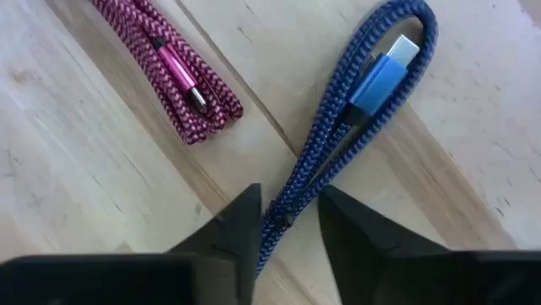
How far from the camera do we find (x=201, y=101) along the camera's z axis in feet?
0.32

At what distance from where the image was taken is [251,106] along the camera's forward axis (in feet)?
0.35

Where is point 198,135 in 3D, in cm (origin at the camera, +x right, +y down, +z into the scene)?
(-2.6, -0.5, 10.1)

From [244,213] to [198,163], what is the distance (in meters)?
0.04

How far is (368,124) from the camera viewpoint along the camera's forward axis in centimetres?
9.5

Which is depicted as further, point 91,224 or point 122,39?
point 91,224

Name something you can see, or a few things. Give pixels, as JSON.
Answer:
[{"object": "blue cable", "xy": [355, 119]}]

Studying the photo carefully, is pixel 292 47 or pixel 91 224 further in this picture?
pixel 91 224

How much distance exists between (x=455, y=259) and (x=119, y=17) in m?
0.12

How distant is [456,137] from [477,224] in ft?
0.11

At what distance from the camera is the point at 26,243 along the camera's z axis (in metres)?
0.14

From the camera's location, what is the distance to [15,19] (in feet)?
0.39

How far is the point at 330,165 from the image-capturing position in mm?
101

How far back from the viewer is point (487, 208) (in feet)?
0.32

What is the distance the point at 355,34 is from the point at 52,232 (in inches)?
6.37

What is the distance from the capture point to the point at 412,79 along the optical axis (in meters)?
0.09

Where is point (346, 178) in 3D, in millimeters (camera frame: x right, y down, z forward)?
(29, 10, 105)
